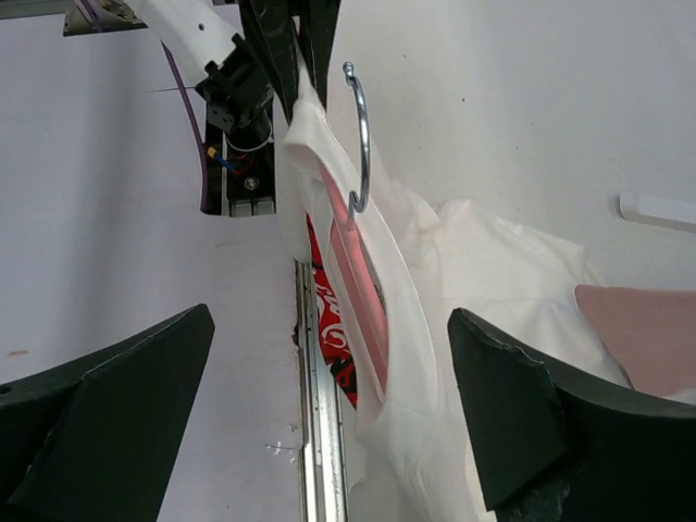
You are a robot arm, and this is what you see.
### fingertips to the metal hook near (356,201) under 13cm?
Yes

